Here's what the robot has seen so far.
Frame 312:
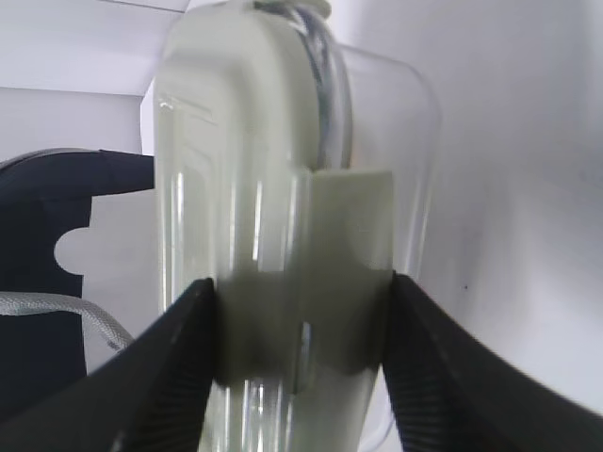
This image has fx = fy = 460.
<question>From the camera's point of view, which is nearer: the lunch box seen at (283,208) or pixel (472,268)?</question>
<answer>the lunch box seen at (283,208)</answer>
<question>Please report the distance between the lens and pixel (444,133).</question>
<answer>168 millimetres</answer>
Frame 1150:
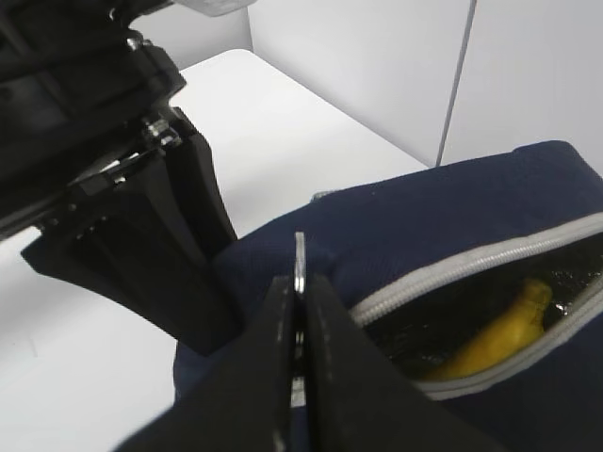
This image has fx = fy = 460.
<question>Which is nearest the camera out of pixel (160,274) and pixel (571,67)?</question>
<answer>pixel (160,274)</answer>
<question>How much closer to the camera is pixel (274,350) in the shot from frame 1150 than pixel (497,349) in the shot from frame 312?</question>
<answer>72 millimetres</answer>
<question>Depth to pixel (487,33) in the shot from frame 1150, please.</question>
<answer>401 millimetres</answer>
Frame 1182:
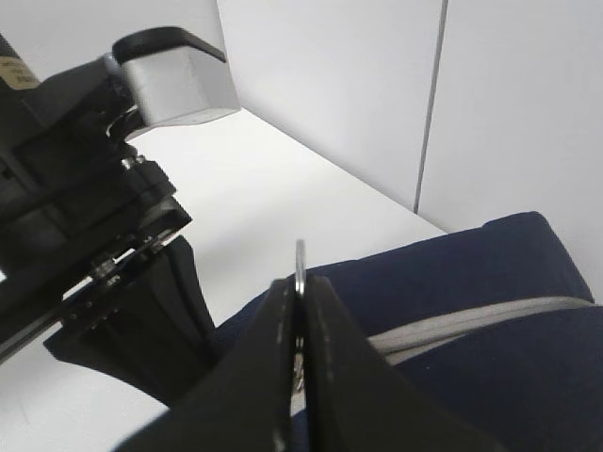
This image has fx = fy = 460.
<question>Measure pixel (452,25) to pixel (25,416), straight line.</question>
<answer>514 millimetres</answer>
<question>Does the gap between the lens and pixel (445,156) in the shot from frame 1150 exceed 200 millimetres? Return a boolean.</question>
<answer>true</answer>
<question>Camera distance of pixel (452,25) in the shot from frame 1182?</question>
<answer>396 millimetres</answer>
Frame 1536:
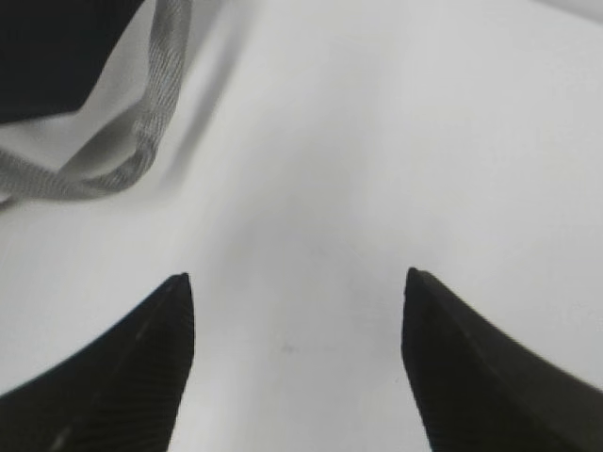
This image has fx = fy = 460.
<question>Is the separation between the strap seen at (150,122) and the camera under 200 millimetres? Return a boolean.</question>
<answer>false</answer>
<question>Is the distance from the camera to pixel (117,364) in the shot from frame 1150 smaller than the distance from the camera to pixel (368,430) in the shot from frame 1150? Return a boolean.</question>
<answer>false</answer>
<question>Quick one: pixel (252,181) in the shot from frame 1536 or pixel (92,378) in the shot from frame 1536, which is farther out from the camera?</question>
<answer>pixel (252,181) in the shot from frame 1536</answer>
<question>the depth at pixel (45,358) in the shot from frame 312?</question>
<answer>323 millimetres</answer>
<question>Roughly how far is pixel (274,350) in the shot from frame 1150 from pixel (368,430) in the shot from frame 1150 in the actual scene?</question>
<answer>27 millimetres</answer>
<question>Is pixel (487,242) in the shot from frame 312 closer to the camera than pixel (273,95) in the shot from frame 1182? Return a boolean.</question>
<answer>true</answer>
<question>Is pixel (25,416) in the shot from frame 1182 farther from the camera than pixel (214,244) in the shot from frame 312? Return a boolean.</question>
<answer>true</answer>
